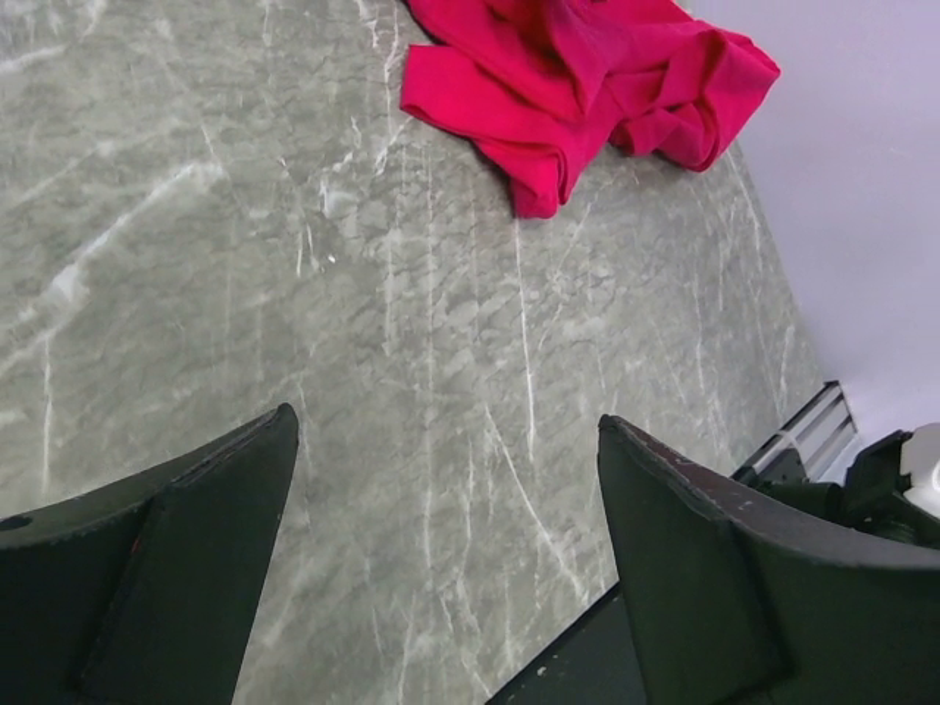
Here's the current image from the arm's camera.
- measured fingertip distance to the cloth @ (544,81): 0.323 metres
